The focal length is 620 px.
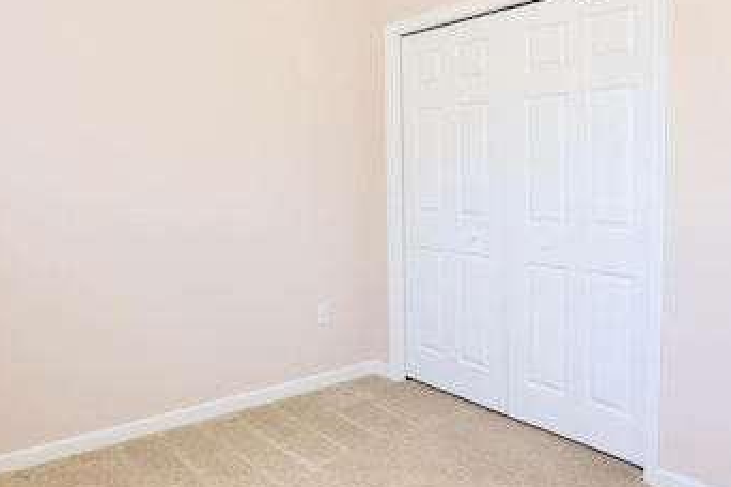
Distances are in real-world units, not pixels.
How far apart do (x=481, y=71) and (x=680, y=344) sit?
1.51 meters

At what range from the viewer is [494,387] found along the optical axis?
3.26m

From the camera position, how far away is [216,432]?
120 inches

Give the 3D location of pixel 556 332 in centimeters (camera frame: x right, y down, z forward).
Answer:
(86, 40, 295)

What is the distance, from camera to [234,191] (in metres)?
3.19

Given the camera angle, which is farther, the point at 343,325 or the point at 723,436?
the point at 343,325

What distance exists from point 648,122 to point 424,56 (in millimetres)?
1315

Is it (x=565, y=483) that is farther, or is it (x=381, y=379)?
(x=381, y=379)

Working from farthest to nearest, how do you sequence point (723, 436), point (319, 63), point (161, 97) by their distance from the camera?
point (319, 63)
point (161, 97)
point (723, 436)

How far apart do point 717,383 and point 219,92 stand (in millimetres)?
2478

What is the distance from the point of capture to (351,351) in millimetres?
3757

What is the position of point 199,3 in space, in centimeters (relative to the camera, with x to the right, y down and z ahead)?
(-83, -120, 296)

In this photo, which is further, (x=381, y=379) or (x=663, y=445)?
(x=381, y=379)

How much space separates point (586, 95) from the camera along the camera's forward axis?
2.68 metres

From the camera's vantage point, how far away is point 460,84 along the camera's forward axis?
320 cm

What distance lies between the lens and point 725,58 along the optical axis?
2211 millimetres

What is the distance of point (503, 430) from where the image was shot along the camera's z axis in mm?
3068

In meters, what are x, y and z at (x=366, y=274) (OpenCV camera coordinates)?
(-0.01, 0.18, 3.80)

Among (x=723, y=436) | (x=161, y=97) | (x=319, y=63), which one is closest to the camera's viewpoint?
(x=723, y=436)

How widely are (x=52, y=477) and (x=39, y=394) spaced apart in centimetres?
36

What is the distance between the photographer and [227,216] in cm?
318

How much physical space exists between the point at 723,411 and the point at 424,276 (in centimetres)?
159

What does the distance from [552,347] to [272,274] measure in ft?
4.79
